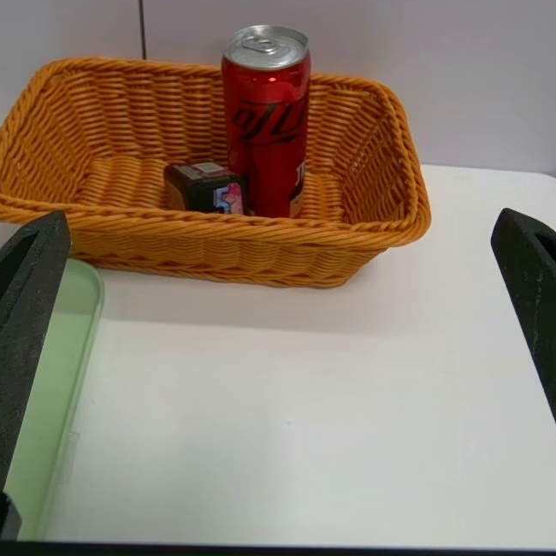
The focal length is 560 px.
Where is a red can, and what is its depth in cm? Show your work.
Pixel: (266, 54)
Edges: (226, 121), (307, 121)
Span in the image = 307 - 226 = 81 px
Real span ≈ 5.3 cm
Distance = focal length · real span / span in the image = 560 · 5.3 / 81 = 36.6 cm
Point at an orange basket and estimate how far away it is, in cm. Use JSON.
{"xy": [114, 118], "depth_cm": 48.6}
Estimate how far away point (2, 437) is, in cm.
8.7
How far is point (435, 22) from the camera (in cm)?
43.6
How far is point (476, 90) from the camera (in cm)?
48.0
